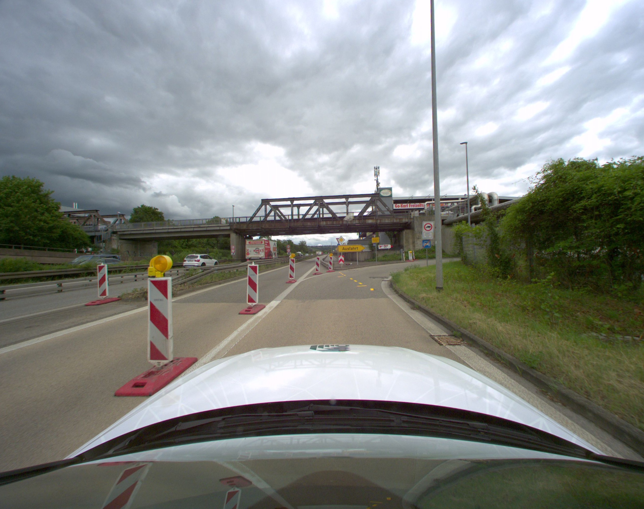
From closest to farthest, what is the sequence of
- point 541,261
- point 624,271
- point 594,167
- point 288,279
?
point 624,271, point 594,167, point 541,261, point 288,279

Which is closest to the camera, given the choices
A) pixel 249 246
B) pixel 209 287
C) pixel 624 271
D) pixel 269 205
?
pixel 624 271

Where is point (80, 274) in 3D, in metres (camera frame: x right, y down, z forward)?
(-16.37, 1.42, 16.04)

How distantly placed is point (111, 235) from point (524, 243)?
5865 centimetres

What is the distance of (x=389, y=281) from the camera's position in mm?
12525

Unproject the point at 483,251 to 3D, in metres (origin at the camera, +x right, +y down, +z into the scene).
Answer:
(7.89, -0.09, 12.12)

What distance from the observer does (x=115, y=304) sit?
25.7 ft

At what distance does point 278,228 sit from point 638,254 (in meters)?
41.1

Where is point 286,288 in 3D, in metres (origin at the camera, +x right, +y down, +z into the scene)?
(-1.74, 1.54, 10.44)

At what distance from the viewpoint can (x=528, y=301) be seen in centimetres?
586

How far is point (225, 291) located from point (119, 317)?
12.8 ft

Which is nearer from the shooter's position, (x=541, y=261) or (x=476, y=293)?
(x=476, y=293)

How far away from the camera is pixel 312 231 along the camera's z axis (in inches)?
1719

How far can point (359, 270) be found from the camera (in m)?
20.4

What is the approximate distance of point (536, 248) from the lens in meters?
7.79

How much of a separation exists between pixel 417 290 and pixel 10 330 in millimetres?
10143

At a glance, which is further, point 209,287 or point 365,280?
point 365,280

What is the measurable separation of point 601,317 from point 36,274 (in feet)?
76.6

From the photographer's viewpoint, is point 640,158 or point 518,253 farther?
point 518,253

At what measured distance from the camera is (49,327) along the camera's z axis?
17.5 feet

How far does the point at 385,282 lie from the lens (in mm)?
12273

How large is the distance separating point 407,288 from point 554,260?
4.44m

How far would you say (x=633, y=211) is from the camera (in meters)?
5.00
